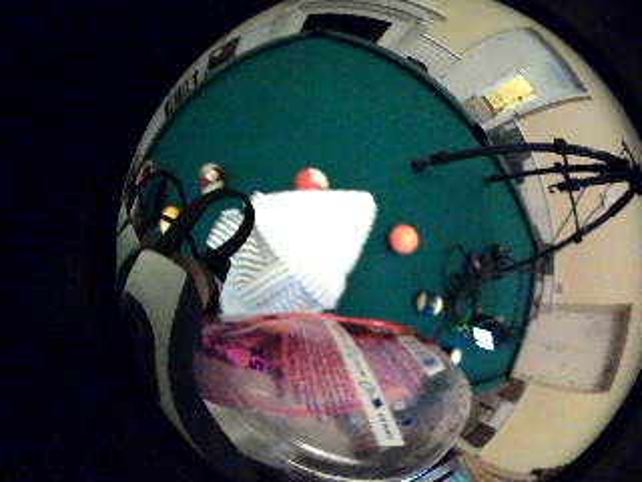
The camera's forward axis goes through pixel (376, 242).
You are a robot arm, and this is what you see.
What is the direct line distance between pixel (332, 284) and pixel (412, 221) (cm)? about 23.5 centimetres
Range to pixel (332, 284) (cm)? about 21.7 centimetres
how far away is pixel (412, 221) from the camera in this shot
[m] about 0.371 metres
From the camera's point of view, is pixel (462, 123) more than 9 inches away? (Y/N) Y
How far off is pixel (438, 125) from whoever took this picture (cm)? about 47.9 centimetres
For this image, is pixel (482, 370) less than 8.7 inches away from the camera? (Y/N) N
